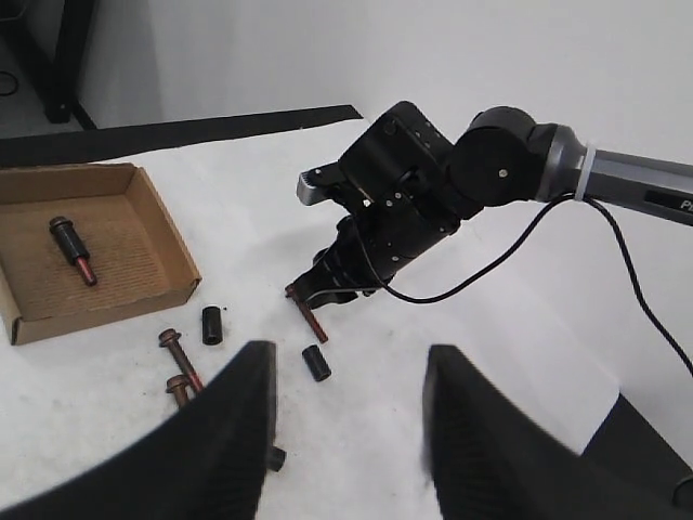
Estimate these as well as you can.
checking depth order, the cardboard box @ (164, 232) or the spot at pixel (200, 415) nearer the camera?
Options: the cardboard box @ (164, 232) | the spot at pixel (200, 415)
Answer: the spot at pixel (200, 415)
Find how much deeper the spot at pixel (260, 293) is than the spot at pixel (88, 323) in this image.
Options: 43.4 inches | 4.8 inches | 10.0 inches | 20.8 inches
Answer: 4.8 inches
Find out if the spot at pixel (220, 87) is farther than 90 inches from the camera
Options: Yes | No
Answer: No
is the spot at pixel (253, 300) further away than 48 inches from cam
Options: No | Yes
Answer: No
